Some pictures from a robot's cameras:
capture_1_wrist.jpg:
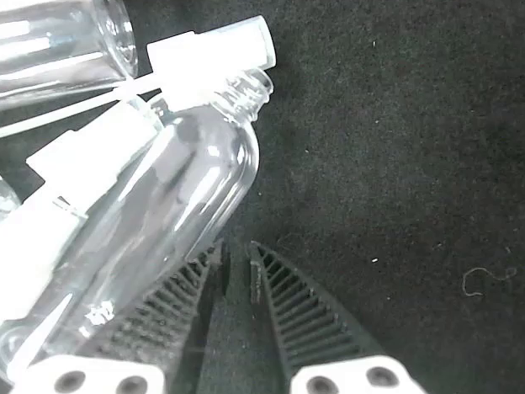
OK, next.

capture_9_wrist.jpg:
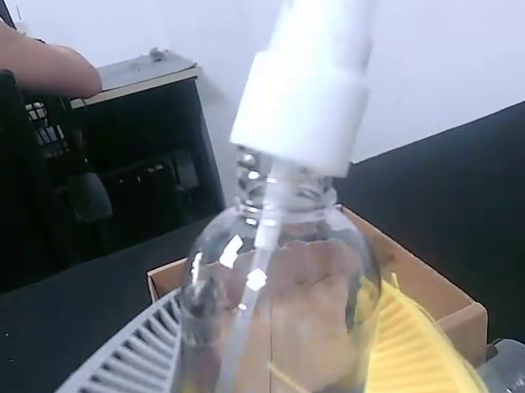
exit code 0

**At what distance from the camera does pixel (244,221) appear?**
~9.3 centimetres

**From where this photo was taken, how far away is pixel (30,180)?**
~60.2 centimetres

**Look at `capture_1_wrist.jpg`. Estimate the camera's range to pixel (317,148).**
~15.9 centimetres

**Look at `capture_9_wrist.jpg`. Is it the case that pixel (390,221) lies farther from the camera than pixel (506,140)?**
no

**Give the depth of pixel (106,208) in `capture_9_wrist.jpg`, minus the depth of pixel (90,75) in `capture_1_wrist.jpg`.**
68.5 centimetres

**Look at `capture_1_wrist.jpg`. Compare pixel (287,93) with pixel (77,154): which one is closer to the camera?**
pixel (77,154)

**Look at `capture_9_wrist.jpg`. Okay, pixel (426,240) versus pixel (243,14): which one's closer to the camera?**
pixel (426,240)

